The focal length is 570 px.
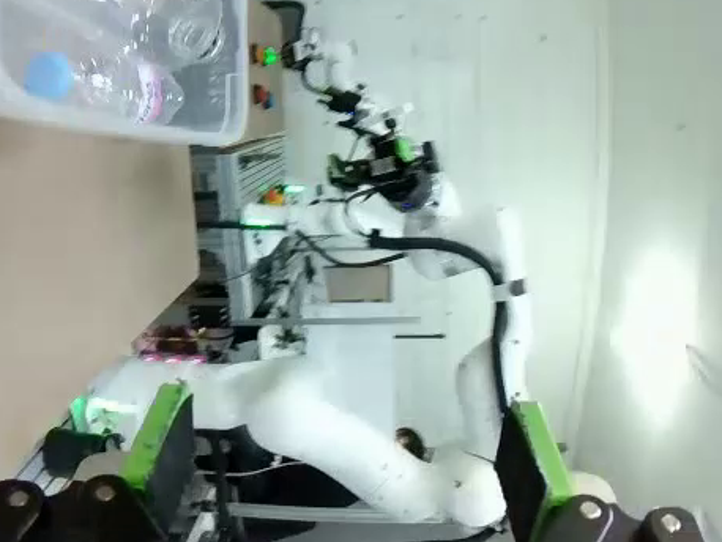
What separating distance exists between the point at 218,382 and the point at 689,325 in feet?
8.82

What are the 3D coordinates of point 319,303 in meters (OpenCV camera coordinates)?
(-0.200, 0.156, 2.746)

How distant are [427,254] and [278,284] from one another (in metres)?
1.60

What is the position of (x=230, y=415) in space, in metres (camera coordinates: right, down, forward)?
(-0.205, 0.231, 0.875)

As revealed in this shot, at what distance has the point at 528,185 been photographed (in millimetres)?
3677

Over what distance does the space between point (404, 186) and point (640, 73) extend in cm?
306.3

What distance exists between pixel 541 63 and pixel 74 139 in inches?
137.35

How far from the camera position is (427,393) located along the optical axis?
3.94 metres

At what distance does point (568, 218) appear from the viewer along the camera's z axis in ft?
12.19

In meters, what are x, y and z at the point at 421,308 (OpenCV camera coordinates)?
(0.406, 0.246, 3.791)

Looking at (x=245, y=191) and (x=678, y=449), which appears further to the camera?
(x=678, y=449)

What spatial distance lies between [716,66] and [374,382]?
225.7 cm

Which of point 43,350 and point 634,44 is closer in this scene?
point 43,350

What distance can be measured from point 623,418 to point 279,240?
2.57 meters

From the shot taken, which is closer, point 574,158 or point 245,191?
point 245,191

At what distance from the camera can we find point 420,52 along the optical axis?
11.531ft

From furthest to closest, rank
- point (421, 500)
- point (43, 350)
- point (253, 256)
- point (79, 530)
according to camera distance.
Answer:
point (253, 256) → point (421, 500) → point (43, 350) → point (79, 530)

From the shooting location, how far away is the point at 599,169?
3.63 m

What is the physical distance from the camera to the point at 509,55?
3491mm

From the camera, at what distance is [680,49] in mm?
2655

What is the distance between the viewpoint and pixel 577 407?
4.06 meters

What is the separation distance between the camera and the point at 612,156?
357.7 cm

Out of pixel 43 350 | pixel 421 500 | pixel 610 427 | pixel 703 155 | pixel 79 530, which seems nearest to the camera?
pixel 79 530
